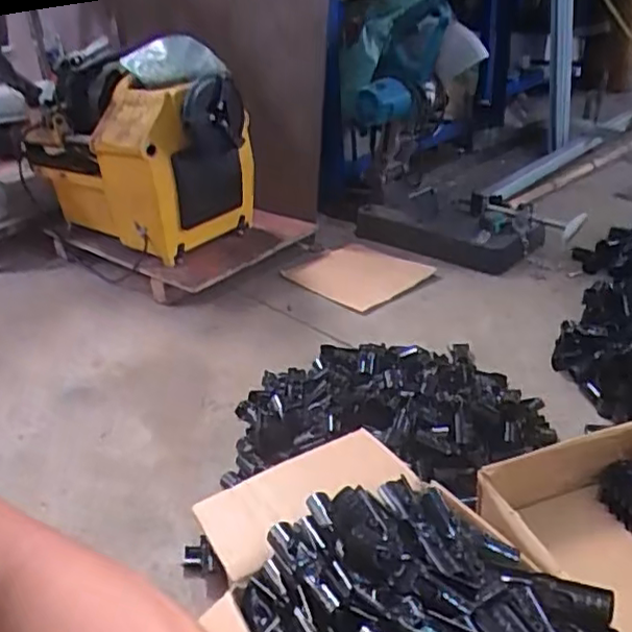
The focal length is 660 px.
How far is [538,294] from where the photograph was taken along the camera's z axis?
55.93 inches

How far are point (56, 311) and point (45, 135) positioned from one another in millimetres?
431

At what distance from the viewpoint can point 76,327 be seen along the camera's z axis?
1.446m

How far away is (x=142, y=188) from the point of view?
1420 millimetres

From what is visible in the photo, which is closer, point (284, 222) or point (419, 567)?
point (419, 567)

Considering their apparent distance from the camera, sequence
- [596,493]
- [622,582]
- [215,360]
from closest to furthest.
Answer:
1. [622,582]
2. [596,493]
3. [215,360]

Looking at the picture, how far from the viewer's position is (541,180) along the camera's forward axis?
2019 mm

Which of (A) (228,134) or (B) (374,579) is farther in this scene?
(A) (228,134)

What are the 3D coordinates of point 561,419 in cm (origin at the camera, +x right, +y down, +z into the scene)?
(42.3, 17.9, 113.8)

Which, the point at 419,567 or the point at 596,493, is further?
the point at 596,493

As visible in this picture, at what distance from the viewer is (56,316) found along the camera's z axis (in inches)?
59.44

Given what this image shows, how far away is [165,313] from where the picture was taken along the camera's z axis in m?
1.499

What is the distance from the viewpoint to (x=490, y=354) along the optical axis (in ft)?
4.195

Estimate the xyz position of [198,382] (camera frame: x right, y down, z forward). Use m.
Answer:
(-0.230, 0.130, 1.296)

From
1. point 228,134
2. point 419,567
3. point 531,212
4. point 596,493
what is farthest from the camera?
point 531,212

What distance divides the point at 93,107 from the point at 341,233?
71.0 cm

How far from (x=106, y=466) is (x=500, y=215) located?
108.1cm

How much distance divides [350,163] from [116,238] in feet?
2.333

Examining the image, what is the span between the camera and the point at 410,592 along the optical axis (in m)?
0.615

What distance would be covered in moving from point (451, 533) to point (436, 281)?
0.925 m

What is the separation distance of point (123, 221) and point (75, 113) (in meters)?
0.269

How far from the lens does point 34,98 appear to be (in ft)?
5.326

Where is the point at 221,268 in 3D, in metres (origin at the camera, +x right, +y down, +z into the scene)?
(-0.223, -0.112, 1.563)
